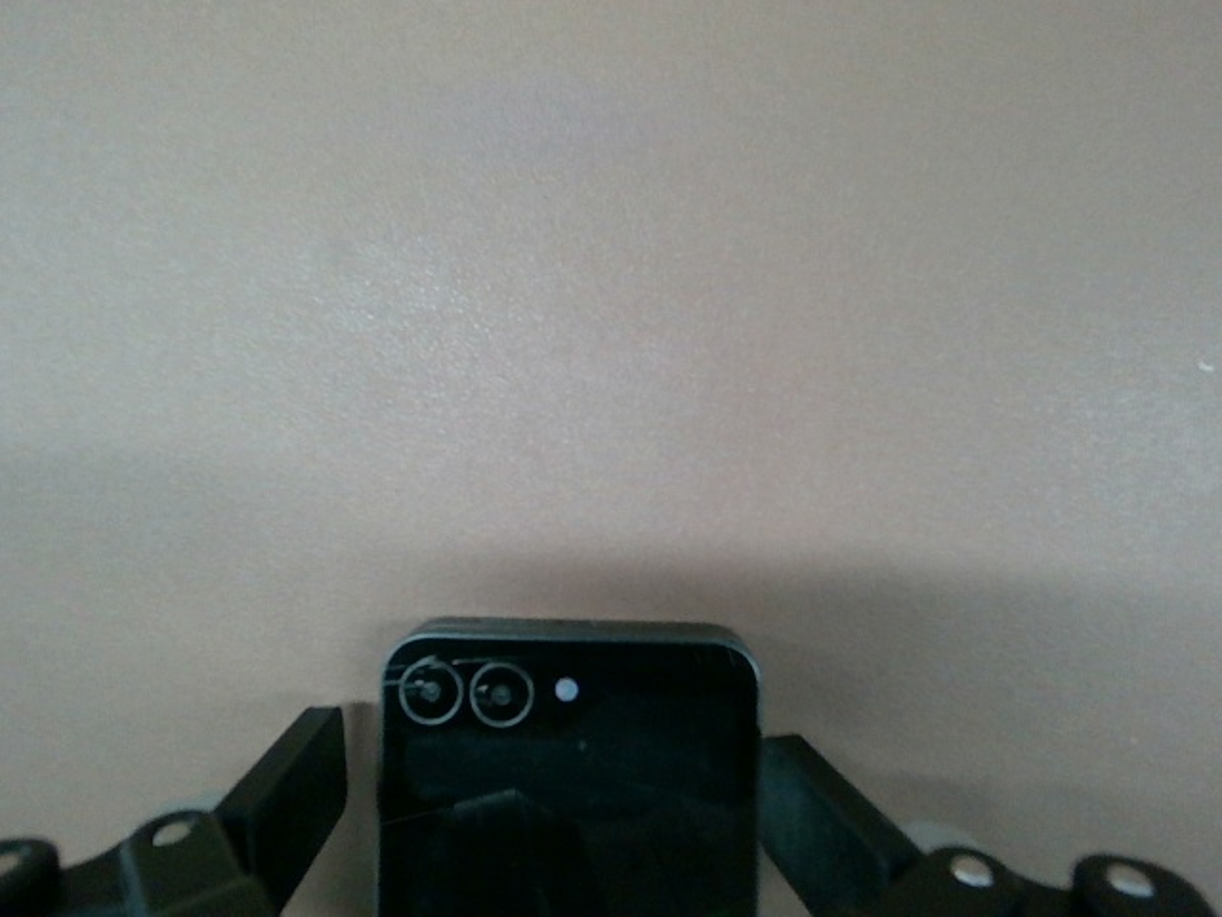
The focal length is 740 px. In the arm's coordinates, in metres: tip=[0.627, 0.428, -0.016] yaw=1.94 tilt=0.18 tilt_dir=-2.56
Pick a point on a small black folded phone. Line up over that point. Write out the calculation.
Small black folded phone: pixel (573, 801)
Spot straight below the gripper: (567, 730)
Gap right in the image ≈ 0.004 m
Gap up in the image ≈ -0.005 m
Image right, in the arm's axes = (cos(yaw), sin(yaw)) = (cos(1.94), sin(1.94)) = (-0.361, 0.933)
Image up, in the arm's axes = (-sin(yaw), cos(yaw)) = (-0.933, -0.361)
Move = gap right * image right + gap up * image up = 0.004 * (-0.361, 0.933) + (-0.005) * (-0.933, -0.361) = (0.003, 0.006) m
Goal = tip + move = (0.627, 0.428) + (0.003, 0.006) = (0.630, 0.434) m
Distance to move = sqrt(0.003^2 + 0.006^2) = 0.007 m
Lined up already (within 0.02 m)? 0.007 < 0.02, so yes
